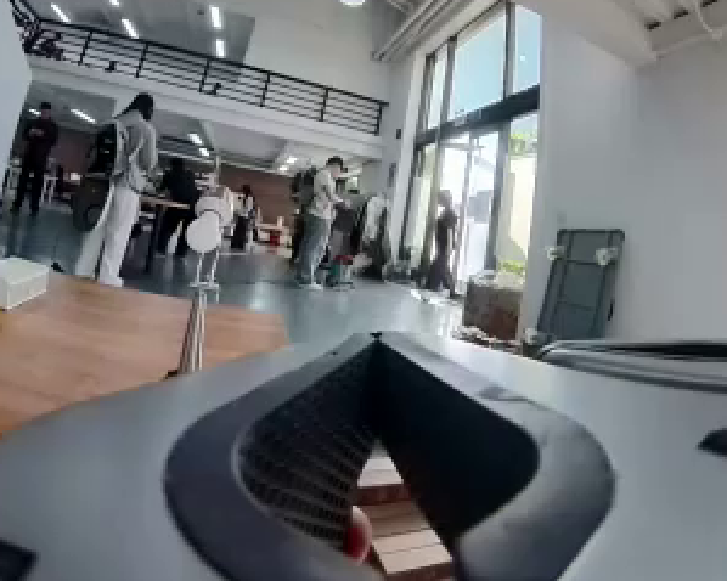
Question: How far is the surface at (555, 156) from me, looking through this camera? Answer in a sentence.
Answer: The surface at (555, 156) is at a depth of 10.0 ft.

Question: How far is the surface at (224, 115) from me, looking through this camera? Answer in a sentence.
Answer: The surface at (224, 115) is at a depth of 19.0 ft.

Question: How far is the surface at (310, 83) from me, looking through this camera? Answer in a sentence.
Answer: The surface at (310, 83) is at a depth of 19.5 ft.

